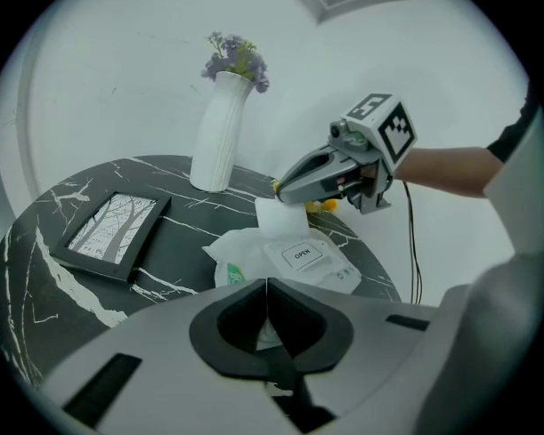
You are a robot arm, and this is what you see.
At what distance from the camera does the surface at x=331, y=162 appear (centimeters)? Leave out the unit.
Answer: 15.5
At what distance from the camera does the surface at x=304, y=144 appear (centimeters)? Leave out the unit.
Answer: 51.4
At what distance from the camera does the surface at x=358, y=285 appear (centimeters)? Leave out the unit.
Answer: 20.9
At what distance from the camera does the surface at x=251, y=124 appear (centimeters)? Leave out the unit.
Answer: 51.0
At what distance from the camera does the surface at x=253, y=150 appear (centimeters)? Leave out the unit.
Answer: 59.9
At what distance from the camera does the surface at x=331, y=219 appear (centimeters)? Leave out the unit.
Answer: 42.8
